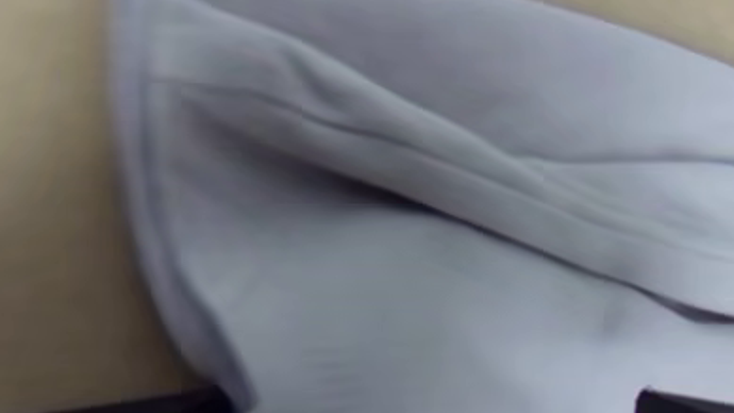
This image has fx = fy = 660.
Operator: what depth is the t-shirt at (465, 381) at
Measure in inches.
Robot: About 5.0 in.
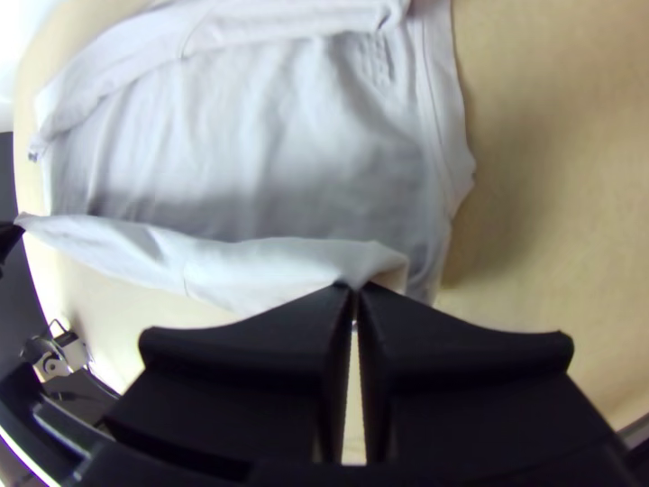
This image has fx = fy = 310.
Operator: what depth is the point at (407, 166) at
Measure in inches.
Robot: About 6.8 in.
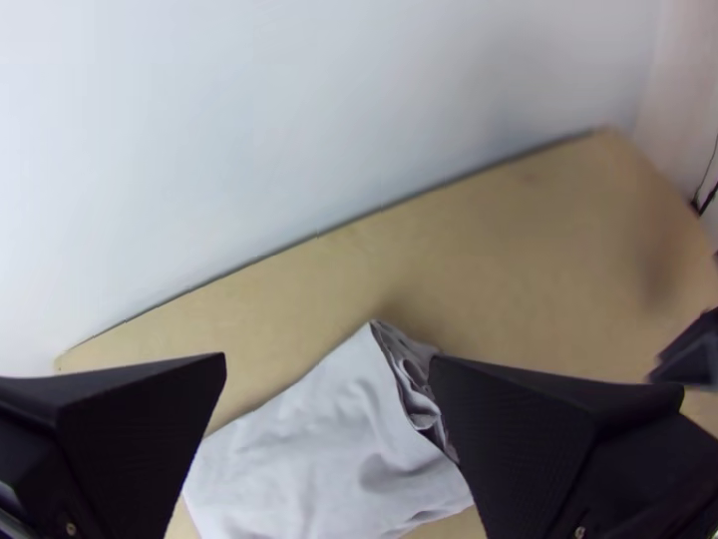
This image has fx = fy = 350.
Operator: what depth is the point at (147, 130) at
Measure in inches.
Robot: About 11.2 in.
